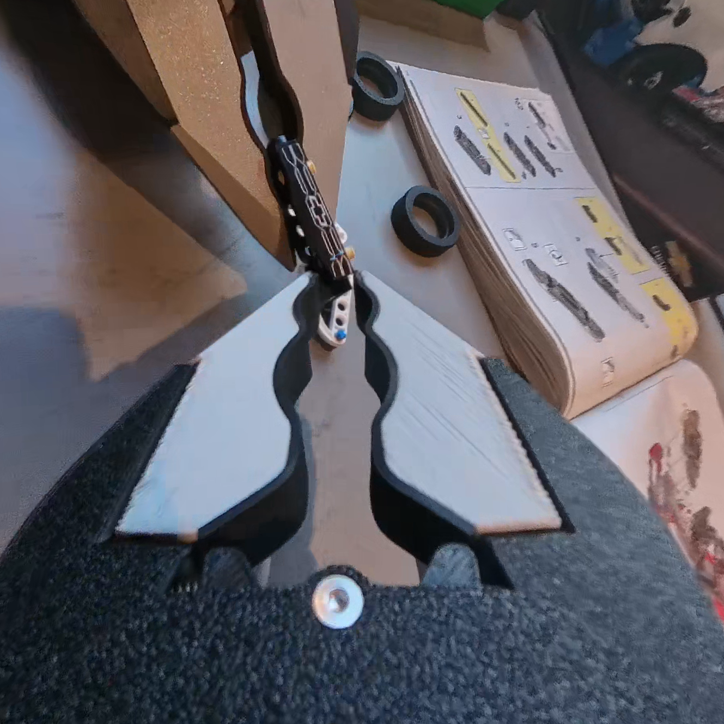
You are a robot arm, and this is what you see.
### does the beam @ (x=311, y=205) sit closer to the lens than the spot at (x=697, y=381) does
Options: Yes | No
Yes

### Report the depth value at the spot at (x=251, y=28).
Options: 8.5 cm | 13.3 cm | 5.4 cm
13.3 cm

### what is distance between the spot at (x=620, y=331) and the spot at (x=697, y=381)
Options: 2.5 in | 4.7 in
4.7 in

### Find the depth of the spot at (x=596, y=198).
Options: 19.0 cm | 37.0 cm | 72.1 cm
37.0 cm

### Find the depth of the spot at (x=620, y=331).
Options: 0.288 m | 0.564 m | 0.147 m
0.288 m

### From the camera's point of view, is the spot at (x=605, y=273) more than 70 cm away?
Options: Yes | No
No

